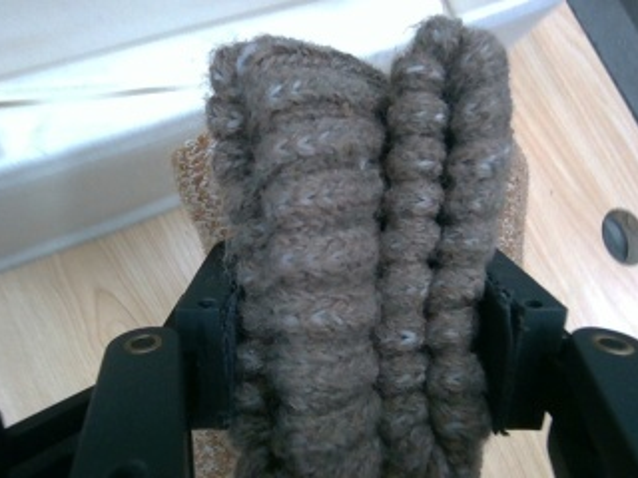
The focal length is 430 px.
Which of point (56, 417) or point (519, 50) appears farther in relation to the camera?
point (519, 50)

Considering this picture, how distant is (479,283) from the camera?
0.261 feet

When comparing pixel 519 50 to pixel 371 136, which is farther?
pixel 519 50

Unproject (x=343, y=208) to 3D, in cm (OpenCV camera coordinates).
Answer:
(0.4, -0.5, 7.0)

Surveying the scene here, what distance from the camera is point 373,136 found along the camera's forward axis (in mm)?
75

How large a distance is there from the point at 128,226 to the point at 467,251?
0.225 metres

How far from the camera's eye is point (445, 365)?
78 mm

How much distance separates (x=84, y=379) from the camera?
23.1cm

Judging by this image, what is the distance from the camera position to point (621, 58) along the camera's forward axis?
1.276 meters

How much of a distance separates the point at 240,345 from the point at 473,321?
43 mm

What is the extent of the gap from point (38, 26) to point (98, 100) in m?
0.048

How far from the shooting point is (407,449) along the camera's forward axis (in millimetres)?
77

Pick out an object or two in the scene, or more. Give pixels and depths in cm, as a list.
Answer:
- folded brown knitted cloth (361, 247): 7.2 cm

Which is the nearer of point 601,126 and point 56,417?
point 56,417

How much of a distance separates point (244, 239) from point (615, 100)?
1.467 ft

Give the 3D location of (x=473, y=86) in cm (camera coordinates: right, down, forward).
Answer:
(2.7, -2.6, 7.5)

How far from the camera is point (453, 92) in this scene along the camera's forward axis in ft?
0.249

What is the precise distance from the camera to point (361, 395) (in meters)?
0.074
